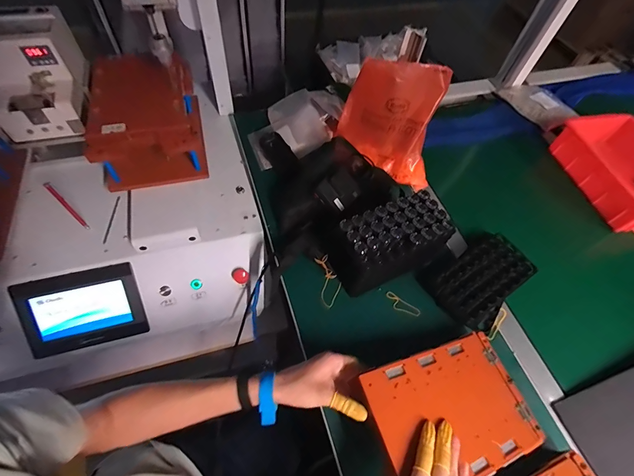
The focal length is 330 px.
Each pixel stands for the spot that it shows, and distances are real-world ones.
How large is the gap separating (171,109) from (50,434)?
1.690ft

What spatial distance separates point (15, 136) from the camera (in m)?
0.595

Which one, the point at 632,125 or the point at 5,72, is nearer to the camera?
the point at 5,72

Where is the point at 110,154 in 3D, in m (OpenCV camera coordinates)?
(-0.367, -0.148, 0.580)

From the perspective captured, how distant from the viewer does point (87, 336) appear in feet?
1.991

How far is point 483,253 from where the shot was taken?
2.051 ft

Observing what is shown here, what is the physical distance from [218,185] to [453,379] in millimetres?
571

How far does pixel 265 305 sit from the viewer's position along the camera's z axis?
27.76 inches

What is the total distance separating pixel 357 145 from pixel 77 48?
0.560 m

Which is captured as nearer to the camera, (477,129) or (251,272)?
(251,272)

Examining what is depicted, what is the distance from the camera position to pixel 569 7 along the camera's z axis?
2.544ft

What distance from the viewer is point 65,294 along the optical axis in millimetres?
588

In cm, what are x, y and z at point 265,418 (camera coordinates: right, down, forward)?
(-7.0, 24.4, 44.2)

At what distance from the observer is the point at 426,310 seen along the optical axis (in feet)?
1.930

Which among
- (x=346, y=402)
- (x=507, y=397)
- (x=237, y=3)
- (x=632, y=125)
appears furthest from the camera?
(x=237, y=3)

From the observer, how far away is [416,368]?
469 millimetres

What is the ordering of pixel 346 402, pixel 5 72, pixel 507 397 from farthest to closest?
pixel 5 72, pixel 507 397, pixel 346 402

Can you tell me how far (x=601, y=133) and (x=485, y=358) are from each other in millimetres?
705

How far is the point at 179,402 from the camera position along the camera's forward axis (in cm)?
42.9

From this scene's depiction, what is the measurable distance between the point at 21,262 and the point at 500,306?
87.0cm

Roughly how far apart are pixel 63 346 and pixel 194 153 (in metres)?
0.428

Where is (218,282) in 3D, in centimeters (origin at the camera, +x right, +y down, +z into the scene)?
(-20.2, 9.2, 66.7)

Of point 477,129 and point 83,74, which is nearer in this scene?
point 83,74
